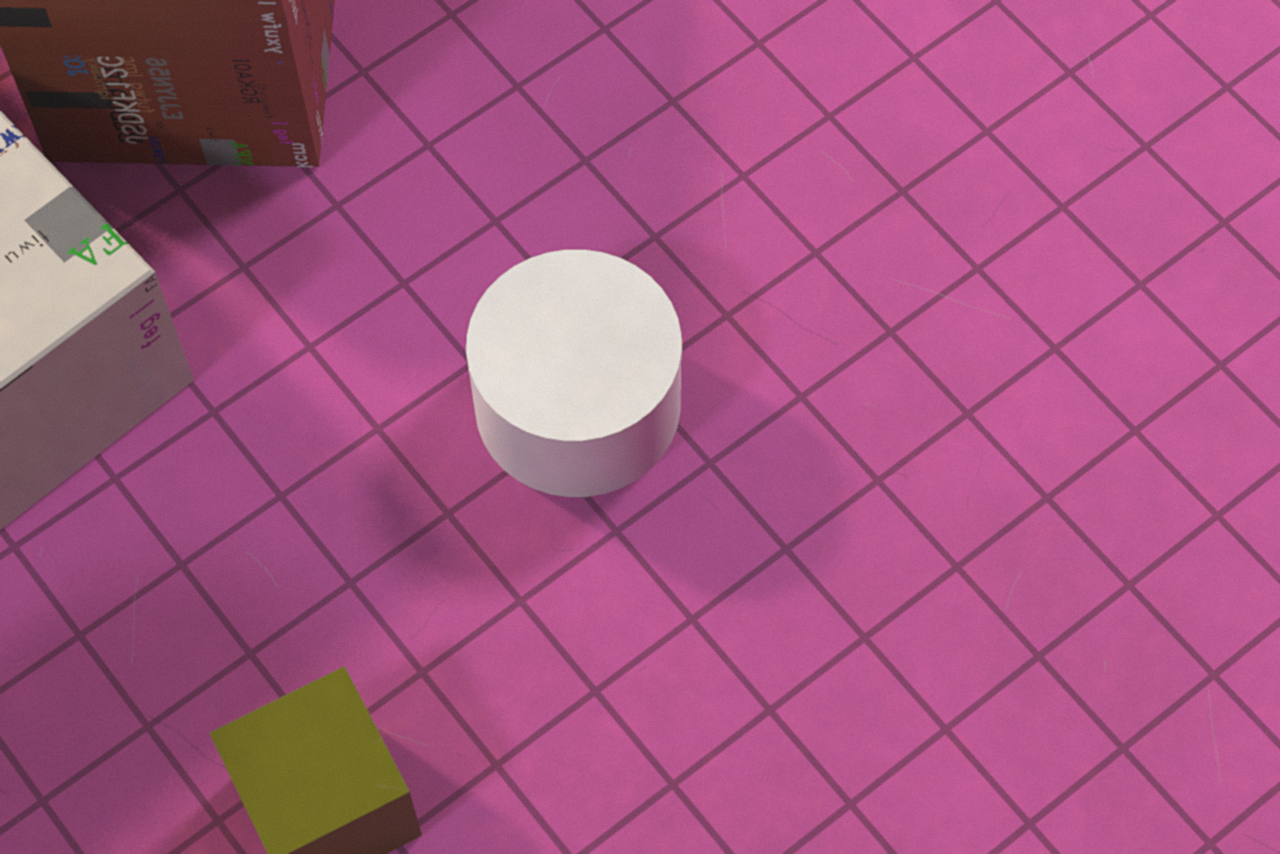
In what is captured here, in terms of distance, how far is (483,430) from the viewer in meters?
0.571

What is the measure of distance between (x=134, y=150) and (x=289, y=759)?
16.6cm

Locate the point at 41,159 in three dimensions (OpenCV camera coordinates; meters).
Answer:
(-0.128, -0.057, 0.552)

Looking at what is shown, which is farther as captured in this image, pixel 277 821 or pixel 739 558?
pixel 739 558

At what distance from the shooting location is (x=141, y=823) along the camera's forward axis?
54.2 centimetres

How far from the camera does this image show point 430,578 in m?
0.565

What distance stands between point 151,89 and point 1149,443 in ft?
0.779

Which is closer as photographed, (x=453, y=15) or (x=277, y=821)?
(x=277, y=821)

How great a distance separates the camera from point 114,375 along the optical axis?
55.8 centimetres

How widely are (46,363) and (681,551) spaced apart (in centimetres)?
14.2

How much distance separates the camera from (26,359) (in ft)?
1.742

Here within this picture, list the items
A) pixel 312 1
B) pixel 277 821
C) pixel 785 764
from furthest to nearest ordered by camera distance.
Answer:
pixel 312 1
pixel 785 764
pixel 277 821

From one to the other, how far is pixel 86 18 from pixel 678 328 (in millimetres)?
144

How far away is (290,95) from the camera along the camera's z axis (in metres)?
0.582

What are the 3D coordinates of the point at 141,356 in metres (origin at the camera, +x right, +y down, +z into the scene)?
(-0.108, -0.015, 0.561)

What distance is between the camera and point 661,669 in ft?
1.823

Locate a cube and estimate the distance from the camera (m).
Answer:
(318, 773), 0.515 m

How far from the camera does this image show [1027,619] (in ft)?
1.838
